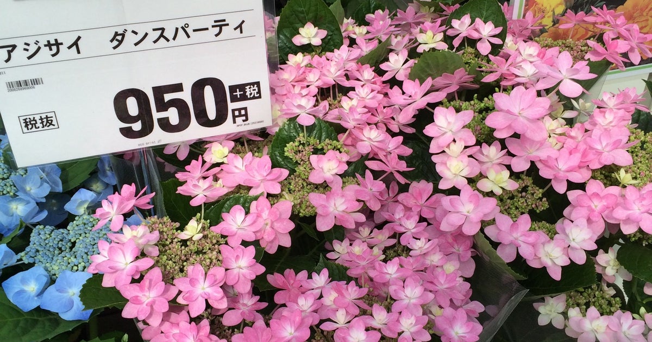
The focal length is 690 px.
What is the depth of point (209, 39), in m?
0.496
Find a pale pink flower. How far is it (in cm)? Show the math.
Position in the image: (121, 264)
Edges: (101, 279), (139, 252)
Apparent size = √((139 - 101)² + (279 - 252)²) = 47 px
Physical size ≈ 3.0 cm
Depth = focal length · physical size / apparent size = 690 · 3.0 / 47 = 44.0 cm
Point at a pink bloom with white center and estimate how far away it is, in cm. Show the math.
Position in the image: (519, 114)
Edges: (487, 116), (549, 113)
Apparent size = √((549 - 487)² + (116 - 113)²) = 62 px
Physical size ≈ 4.5 cm
Depth = focal length · physical size / apparent size = 690 · 4.5 / 62 = 50.1 cm
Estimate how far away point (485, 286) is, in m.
0.525
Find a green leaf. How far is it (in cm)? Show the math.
Position in the image: (566, 282)
Edges: (522, 285), (594, 273)
Apparent size = √((594 - 522)² + (285 - 273)²) = 73 px
Physical size ≈ 5.4 cm
Depth = focal length · physical size / apparent size = 690 · 5.4 / 73 = 51.0 cm
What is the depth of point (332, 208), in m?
0.490
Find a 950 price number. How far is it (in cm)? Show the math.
Position in the image: (168, 105)
Edges: (116, 115), (225, 100)
Apparent size = √((225 - 116)² + (115 - 100)²) = 110 px
Physical size ≈ 8.2 cm
Depth = focal length · physical size / apparent size = 690 · 8.2 / 110 = 51.4 cm
